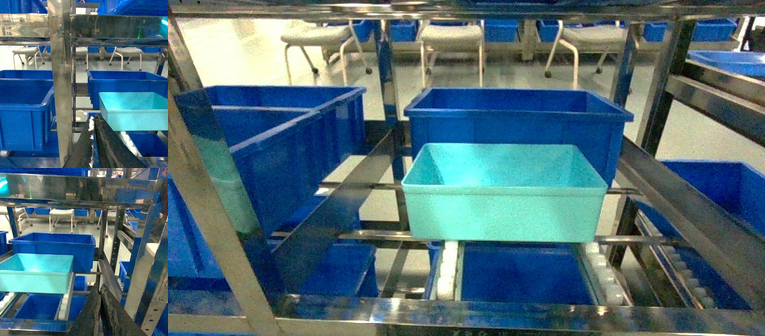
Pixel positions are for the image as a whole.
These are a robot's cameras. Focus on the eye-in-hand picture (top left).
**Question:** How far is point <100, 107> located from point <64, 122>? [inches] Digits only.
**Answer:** 17.9

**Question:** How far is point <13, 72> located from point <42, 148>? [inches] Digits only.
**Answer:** 31.7

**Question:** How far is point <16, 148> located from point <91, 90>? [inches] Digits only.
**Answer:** 19.1

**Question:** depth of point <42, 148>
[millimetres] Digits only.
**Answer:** 466

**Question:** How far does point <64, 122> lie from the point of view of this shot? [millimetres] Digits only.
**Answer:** 333

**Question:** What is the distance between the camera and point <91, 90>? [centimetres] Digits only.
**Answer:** 82.5

